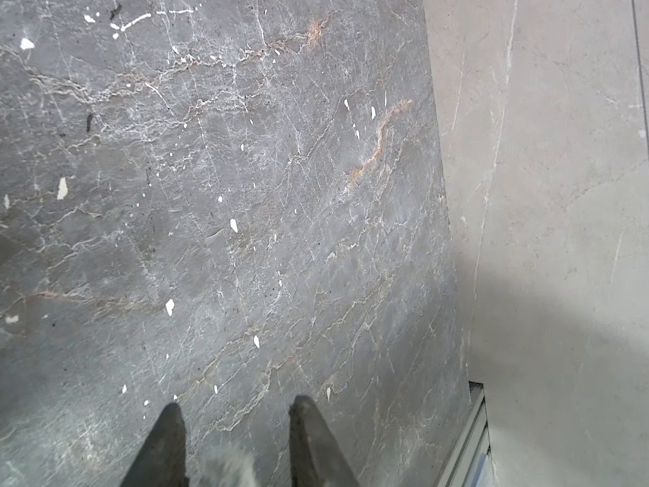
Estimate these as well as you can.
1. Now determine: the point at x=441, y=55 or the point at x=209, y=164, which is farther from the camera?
the point at x=441, y=55
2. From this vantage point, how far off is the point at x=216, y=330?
18.2 cm
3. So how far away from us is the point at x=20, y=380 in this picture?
11.0 cm
